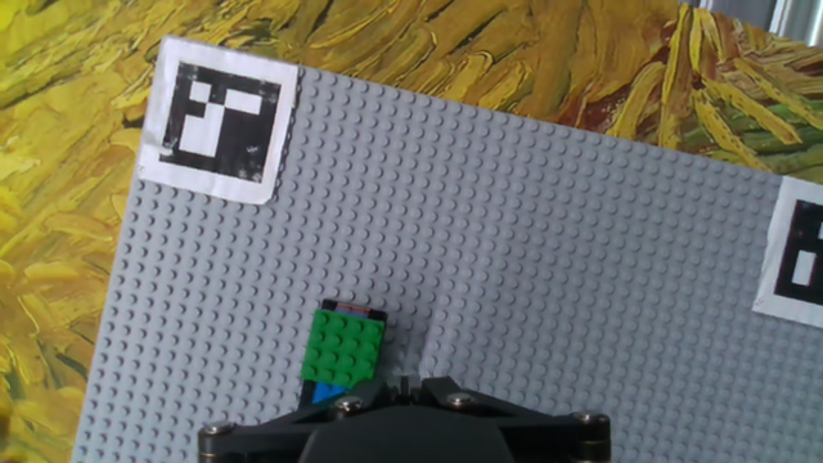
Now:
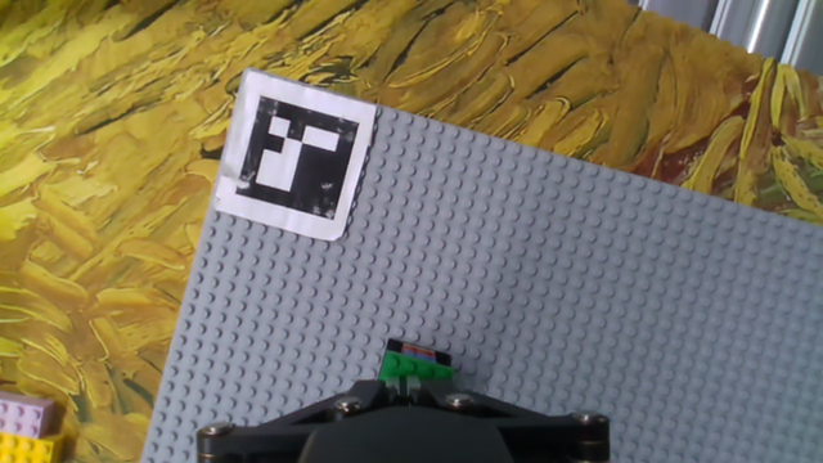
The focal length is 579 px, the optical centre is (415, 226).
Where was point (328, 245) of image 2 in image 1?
[257, 208]
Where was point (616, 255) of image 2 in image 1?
[545, 205]
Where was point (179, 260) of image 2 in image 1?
[107, 231]
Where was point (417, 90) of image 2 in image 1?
[339, 50]
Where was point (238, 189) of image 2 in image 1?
[162, 156]
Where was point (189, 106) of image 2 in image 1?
[109, 76]
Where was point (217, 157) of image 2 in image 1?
[140, 126]
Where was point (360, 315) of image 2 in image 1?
[294, 278]
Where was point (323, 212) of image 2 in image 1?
[250, 176]
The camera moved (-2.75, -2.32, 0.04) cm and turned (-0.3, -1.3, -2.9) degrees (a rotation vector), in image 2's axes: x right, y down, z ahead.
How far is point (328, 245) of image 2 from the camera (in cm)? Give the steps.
Match in image 1: (257, 208)
Lens distortion: small
With the camera's turn undone = (257, 208) rotated by (0.3, 1.3, 2.9) degrees = (272, 197)
Disparity in x = 272 - 328 = -56 px
Pixels from centre = 272 - 415 = -143 px
Depth = (focal length · move right - pixels from centre · move ahead) / disparity = (579 · (-2.75) - (-143) · 0.04) / (-56) = (-1592.25 - (-5.72)) / (-56) = -1586.53 / (-56) = 28.3 cm
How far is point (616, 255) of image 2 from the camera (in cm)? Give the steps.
Match in image 1: (545, 205)
Lens distortion: small
With the camera's turn undone = (545, 205) rotated by (0.3, 1.3, 2.9) degrees = (560, 209)
Disparity in x = 560 - 616 = -56 px
Pixels from centre = 560 - 415 = 145 px
Depth = (focal length · move right - pixels from centre · move ahead) / disparity = (579 · (-2.75) - 145 · 0.04) / (-56) = (-1592.25 - 5.8) / (-56) = -1598.05 / (-56) = 28.5 cm
